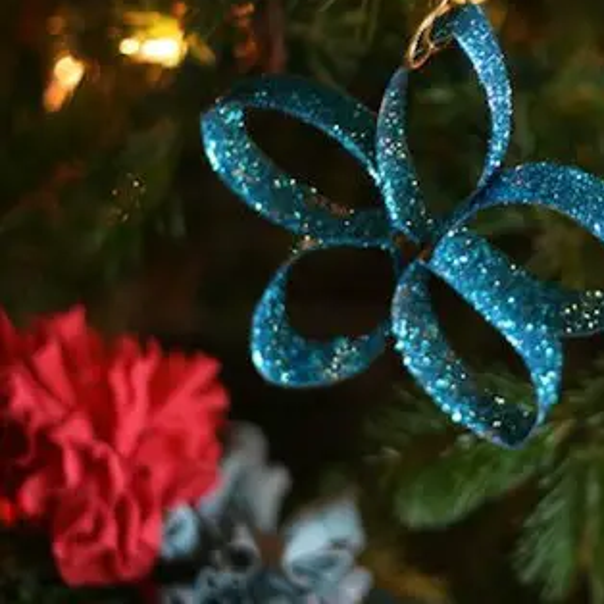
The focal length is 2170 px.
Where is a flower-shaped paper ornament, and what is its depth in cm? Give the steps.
Location: (429, 241)
Edges: (202, 122), (603, 329)
Span in pixels = √((603 - 202)² + (329 - 122)²) = 451 px
True span ≈ 10.3 cm
Distance = focal length × true span / span in pixels = 2170 × 10.3 / 451 = 49.6 cm
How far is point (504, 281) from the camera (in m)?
0.49
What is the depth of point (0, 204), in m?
0.74
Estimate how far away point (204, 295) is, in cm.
83.8
